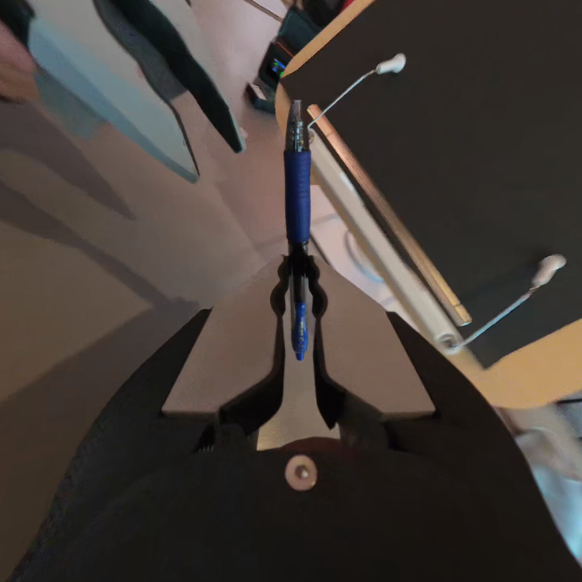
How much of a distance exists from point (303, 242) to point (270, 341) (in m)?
0.060

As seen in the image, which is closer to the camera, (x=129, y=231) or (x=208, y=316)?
(x=208, y=316)

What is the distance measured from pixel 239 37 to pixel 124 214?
43.9 centimetres

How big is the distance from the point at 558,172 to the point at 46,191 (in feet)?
1.145

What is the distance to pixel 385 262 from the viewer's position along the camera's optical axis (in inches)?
8.02

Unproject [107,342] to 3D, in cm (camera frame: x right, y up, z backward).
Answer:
(-10.8, -3.0, -16.7)

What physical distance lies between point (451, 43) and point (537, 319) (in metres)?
0.214

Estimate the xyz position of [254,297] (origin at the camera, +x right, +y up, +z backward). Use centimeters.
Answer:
(-1.3, -0.2, -10.2)

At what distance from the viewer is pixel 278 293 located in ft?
0.347

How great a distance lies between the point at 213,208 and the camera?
25.6 cm

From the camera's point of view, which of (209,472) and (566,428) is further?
(566,428)

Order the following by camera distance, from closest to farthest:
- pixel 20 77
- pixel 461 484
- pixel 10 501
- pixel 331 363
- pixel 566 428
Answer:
pixel 461 484 < pixel 331 363 < pixel 10 501 < pixel 20 77 < pixel 566 428

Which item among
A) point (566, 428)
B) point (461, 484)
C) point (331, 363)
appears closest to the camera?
point (461, 484)

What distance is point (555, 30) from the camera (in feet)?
0.591

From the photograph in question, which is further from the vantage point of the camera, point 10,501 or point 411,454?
point 10,501

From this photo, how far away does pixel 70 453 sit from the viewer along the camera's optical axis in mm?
140

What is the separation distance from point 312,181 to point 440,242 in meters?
0.200

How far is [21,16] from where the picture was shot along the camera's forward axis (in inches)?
3.38

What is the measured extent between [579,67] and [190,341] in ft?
0.978

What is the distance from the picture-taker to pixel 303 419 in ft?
0.691

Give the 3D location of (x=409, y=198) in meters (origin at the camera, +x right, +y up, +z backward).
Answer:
(0.094, 0.073, -0.213)

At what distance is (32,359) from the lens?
5.81 inches

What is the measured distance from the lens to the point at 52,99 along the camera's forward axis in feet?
0.404
